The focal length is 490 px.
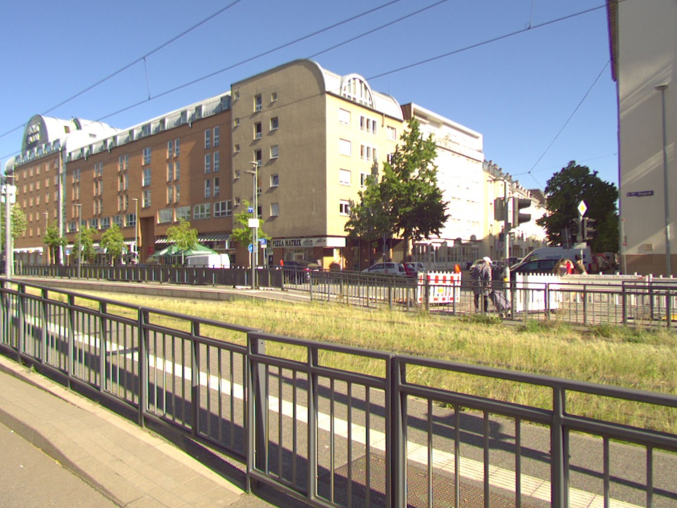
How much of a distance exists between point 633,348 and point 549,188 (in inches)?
2031

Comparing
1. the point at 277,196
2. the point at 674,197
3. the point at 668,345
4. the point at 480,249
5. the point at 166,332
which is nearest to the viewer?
the point at 668,345

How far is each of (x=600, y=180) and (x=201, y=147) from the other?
43.2 metres

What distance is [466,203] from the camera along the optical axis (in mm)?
68152

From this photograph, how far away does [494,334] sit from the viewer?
9.81m

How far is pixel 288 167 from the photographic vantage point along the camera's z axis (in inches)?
1798

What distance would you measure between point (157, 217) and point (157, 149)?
335 inches

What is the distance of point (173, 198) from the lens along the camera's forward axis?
58883 millimetres

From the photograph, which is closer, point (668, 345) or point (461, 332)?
point (668, 345)

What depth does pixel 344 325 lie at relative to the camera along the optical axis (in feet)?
36.8

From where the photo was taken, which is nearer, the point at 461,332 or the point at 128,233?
the point at 461,332

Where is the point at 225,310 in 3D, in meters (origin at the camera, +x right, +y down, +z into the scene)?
(-3.22, 1.57, 13.81)

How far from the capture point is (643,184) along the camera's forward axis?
842 inches

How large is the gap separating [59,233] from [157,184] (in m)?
19.3

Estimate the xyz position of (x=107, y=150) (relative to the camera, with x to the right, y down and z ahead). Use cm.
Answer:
(-3398, -1470, 6992)

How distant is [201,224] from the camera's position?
181 feet

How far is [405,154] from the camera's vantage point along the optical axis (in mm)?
45717

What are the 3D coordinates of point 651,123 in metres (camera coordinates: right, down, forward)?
(13.03, -5.28, 21.19)

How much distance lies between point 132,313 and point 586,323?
1146 cm

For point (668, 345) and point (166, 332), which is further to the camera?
point (166, 332)

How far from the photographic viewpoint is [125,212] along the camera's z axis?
219ft

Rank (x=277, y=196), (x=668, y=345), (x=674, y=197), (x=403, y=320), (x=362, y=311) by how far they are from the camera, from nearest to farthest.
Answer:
(x=668, y=345) < (x=403, y=320) < (x=362, y=311) < (x=674, y=197) < (x=277, y=196)

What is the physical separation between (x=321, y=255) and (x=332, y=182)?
657 cm
